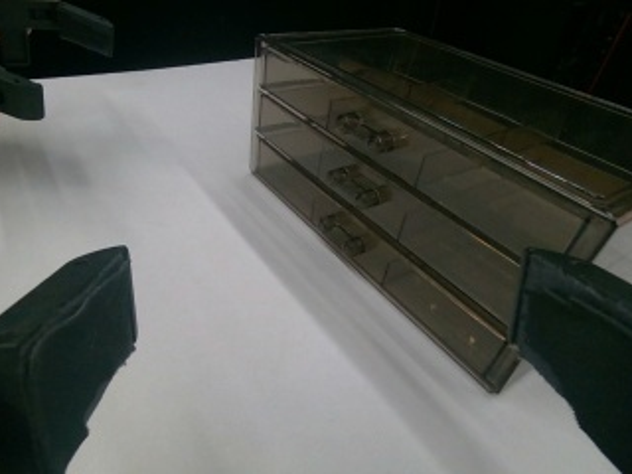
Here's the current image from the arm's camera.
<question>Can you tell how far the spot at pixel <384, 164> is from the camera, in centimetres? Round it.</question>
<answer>About 23 cm from the camera.</answer>
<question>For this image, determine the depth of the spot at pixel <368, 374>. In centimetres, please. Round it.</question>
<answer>It's about 21 cm away.</answer>
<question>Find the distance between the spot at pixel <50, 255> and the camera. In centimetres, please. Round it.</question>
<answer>Somewhere near 24 cm.</answer>
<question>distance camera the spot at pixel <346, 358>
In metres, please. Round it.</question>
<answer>It's 0.22 m away.</answer>
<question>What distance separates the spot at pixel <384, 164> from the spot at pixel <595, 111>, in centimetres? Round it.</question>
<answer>It comes to 13 cm.</answer>
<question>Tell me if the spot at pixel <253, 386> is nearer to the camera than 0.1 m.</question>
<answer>No</answer>
